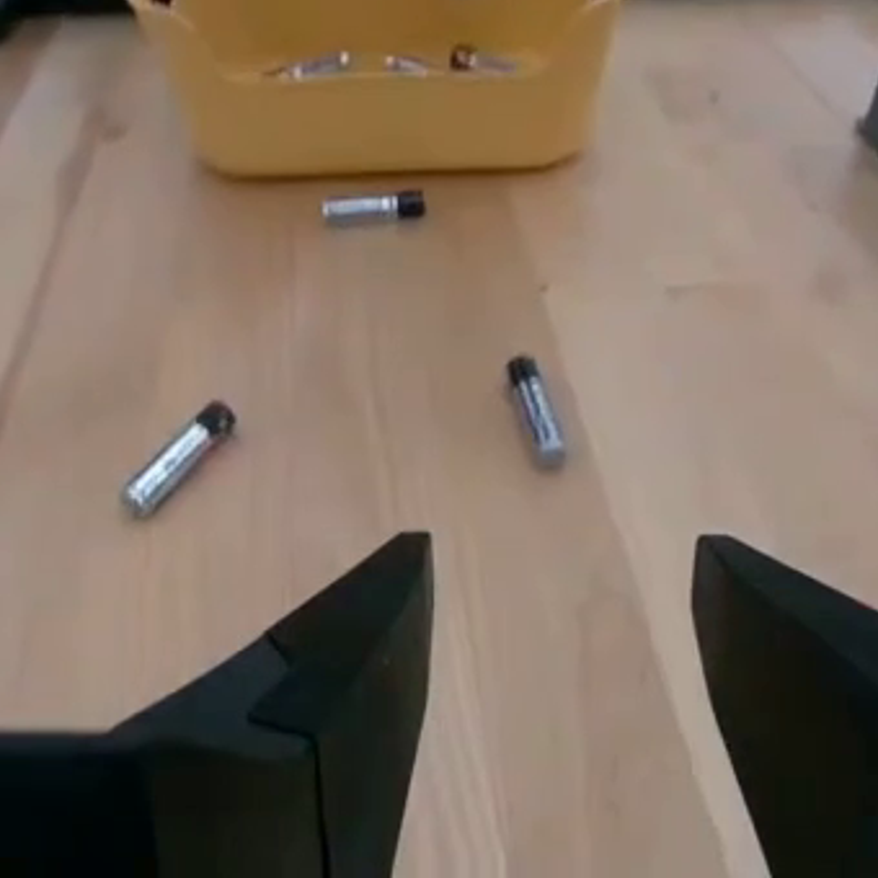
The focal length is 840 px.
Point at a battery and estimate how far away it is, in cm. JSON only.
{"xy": [207, 429], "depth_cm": 25.7}
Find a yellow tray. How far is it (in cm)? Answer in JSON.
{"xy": [246, 11], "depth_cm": 41.9}
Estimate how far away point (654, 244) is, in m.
0.344
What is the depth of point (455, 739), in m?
0.200
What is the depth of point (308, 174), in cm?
36.6
